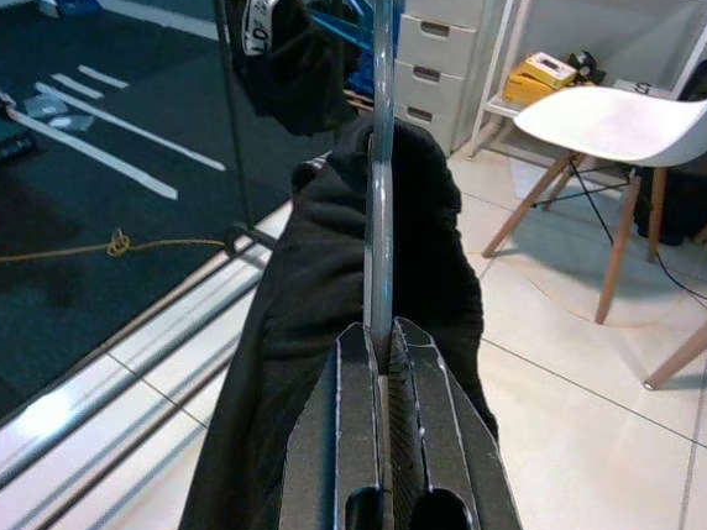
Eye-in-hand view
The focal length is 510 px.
What's the camera's distance to the surface at <326, 475>? Use inches.
Answer:
2.6
The surface at <205, 361> or the surface at <323, 413>: which one is farther away from the camera?
Answer:
surface at <205, 361>
For this photo, is the surface at <588, 393> or the surface at <423, 378> closer to the camera?
Answer:
surface at <423, 378>
Assess if the surface at <19, 404> is at a larger distance from the camera than the surface at <431, 455>. Reply YES or NO.
Answer:
YES
